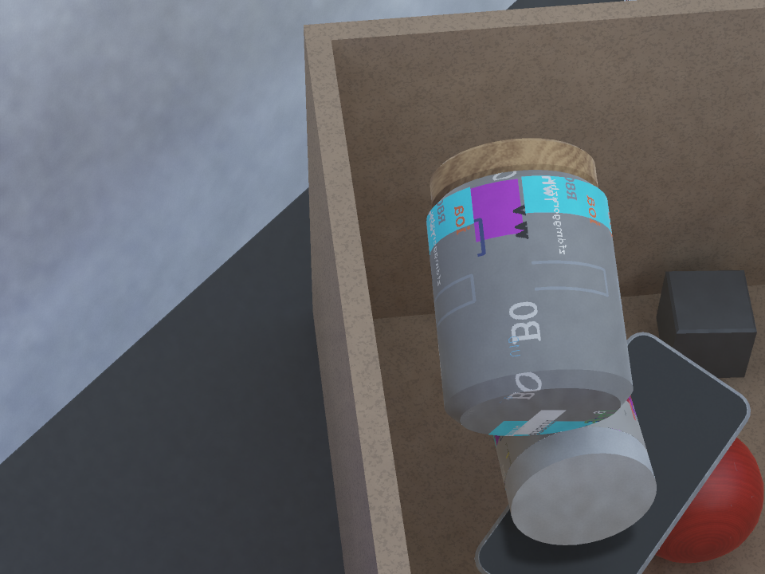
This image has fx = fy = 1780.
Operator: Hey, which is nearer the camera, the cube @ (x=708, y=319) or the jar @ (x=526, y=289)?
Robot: jar
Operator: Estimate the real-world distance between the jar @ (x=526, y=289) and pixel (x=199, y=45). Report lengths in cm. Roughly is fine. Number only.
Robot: 40
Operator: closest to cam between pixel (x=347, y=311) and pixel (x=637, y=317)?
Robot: pixel (x=347, y=311)
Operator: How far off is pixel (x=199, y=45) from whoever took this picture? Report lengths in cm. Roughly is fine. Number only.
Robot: 106
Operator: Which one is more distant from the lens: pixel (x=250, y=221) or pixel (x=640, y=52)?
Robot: pixel (x=250, y=221)
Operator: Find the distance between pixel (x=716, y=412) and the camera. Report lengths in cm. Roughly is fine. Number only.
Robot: 87
